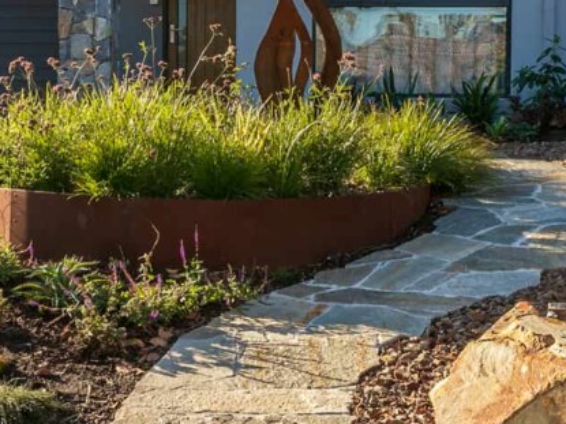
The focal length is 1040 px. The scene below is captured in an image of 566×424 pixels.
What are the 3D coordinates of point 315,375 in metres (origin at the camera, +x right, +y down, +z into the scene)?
(0.14, 0.74, 4.80)

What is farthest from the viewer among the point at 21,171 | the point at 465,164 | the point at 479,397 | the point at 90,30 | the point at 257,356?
the point at 90,30

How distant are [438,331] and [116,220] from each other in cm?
201

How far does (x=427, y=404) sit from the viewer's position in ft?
14.7

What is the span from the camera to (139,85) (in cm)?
712

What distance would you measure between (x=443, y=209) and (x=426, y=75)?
4.34 meters

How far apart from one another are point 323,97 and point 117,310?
10.5ft

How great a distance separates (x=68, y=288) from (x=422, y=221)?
2.86 metres

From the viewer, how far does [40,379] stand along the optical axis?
468cm

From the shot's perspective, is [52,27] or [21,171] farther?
[52,27]

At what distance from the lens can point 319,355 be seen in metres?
5.02

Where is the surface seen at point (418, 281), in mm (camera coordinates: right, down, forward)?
(772, 396, 6113)

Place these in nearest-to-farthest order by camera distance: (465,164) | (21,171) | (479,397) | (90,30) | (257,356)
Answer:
(479,397)
(257,356)
(21,171)
(465,164)
(90,30)

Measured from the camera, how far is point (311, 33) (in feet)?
37.5

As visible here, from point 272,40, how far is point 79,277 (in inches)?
153

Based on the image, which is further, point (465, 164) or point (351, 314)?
point (465, 164)

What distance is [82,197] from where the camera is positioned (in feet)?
20.1

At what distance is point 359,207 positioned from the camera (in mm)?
6681

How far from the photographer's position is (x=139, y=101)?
6.64m

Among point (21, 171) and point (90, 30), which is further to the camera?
point (90, 30)

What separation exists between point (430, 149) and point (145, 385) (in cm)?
363

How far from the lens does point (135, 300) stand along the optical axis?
535cm

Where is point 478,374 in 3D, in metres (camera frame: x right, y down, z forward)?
(0.73, 0.60, 4.02)
